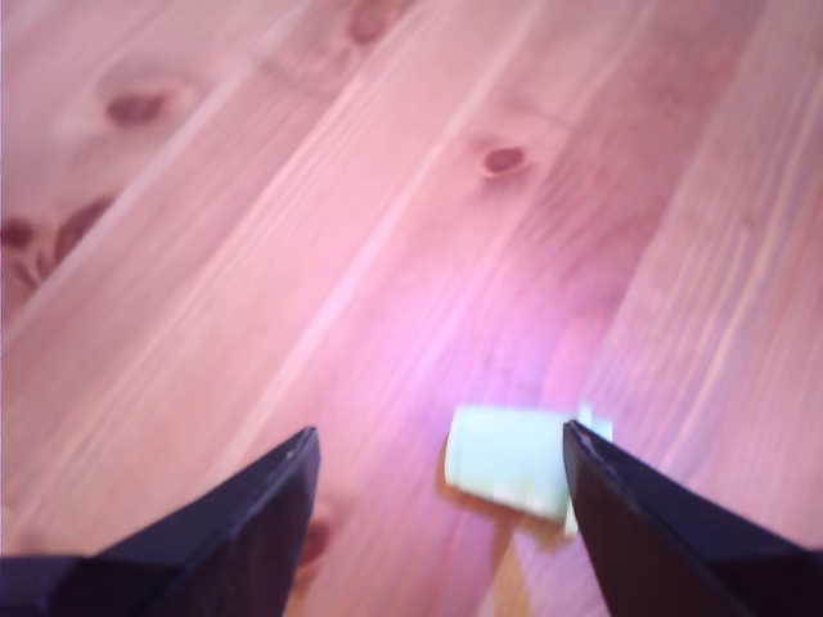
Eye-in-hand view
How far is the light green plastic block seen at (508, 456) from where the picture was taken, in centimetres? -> It's about 17.8 cm away.
